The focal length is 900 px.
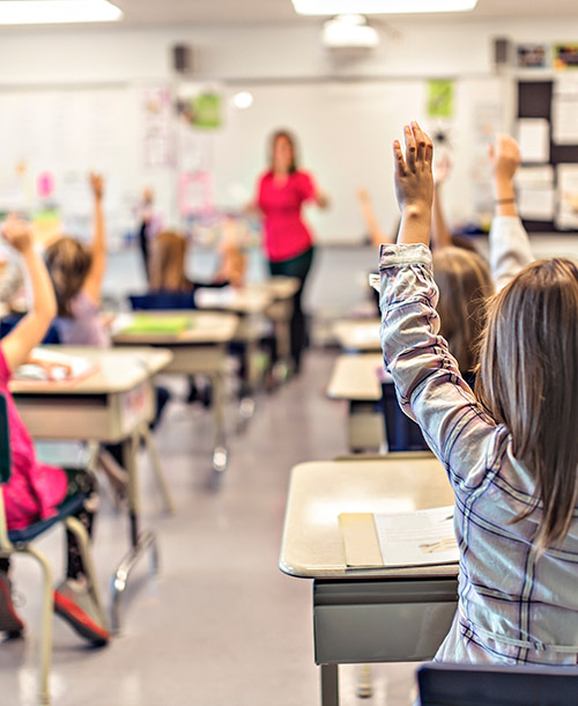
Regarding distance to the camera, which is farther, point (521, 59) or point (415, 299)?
point (521, 59)

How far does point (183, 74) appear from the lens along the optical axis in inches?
270

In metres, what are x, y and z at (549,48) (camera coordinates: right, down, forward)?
(1.89, -2.21, 6.56)

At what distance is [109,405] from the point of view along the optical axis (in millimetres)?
2648

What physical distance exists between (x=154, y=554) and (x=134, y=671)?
65cm

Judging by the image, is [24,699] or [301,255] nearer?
[24,699]

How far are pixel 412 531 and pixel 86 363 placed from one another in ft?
5.27

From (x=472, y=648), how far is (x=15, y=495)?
141 cm

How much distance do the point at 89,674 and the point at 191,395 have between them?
2710mm

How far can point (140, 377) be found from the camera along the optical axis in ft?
9.12

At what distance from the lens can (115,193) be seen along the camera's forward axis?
710 cm

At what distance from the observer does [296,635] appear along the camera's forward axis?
100 inches

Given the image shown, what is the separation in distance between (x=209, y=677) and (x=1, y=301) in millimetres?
2357

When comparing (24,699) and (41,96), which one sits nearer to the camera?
(24,699)

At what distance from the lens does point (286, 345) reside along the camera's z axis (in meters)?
6.18

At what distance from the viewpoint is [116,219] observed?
7117 mm

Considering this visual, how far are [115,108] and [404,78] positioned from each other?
2.21 m

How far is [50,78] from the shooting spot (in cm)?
698

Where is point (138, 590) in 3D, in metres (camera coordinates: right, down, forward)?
(-0.48, 0.75, 2.88)

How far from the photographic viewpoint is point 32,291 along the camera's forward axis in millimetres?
2365

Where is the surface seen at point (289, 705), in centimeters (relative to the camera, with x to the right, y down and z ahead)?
(0, 85, 218)

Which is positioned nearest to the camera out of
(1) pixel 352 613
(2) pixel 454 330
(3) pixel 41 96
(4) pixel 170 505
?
(1) pixel 352 613

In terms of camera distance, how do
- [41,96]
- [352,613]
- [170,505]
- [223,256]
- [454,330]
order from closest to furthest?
1. [352,613]
2. [454,330]
3. [170,505]
4. [223,256]
5. [41,96]
